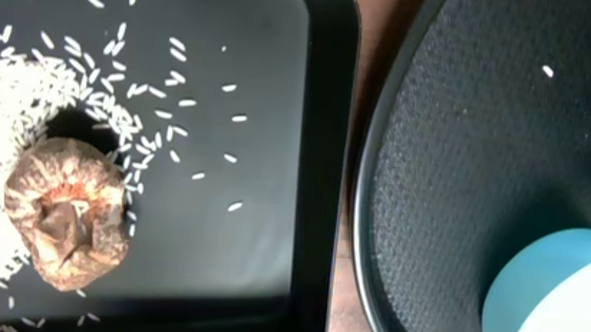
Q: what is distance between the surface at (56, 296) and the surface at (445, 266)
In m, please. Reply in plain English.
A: Measured in 3D, the distance from the surface at (56, 296) to the surface at (445, 266) is 0.201 metres.
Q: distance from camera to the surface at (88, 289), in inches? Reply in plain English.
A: Measured from the camera, the surface at (88, 289) is 8.8 inches away.
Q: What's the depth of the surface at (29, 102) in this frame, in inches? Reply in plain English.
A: The surface at (29, 102) has a depth from the camera of 7.4 inches.
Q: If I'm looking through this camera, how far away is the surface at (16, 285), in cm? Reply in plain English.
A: The z-distance from the camera to the surface at (16, 285) is 21.6 centimetres.
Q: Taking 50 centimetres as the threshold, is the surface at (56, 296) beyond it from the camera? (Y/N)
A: N
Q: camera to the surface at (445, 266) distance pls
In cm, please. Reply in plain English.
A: Seen from the camera, the surface at (445, 266) lies at a depth of 25.7 centimetres.
